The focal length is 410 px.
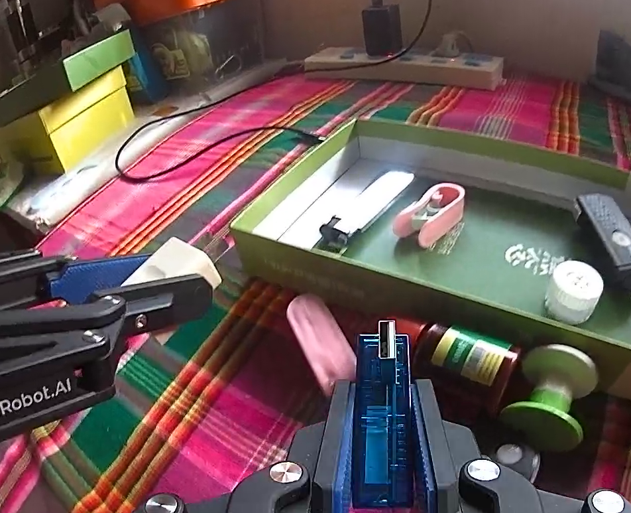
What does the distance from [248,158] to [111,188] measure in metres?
0.155

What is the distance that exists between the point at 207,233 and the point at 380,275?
0.155 metres

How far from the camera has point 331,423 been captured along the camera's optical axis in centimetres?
9.2

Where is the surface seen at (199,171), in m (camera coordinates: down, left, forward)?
(-0.078, 0.108, 0.361)

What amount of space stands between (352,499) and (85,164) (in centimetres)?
51.7

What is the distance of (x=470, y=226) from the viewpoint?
233mm

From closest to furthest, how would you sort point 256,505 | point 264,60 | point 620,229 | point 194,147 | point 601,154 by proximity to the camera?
point 256,505 < point 620,229 < point 601,154 < point 194,147 < point 264,60

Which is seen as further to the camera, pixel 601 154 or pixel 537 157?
pixel 601 154

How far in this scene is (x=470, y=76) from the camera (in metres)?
0.413

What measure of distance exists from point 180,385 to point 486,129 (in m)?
0.312

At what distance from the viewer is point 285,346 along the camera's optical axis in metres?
0.197

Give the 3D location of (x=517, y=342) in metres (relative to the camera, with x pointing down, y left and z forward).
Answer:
(0.034, -0.079, 0.145)

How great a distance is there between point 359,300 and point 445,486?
5.05 inches

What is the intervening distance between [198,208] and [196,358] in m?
0.145

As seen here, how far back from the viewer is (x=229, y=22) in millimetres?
567

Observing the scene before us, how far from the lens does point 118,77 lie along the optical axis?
0.494m

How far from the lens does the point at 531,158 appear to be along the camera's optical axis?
0.780 ft

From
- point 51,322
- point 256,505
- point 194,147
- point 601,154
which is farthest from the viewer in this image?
point 194,147

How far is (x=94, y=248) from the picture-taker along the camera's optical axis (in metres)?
0.305

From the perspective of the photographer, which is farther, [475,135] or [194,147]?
[194,147]

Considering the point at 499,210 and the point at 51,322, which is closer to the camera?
the point at 51,322

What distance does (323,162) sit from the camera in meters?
0.277

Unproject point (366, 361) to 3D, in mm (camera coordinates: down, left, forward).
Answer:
(29, -14, 111)
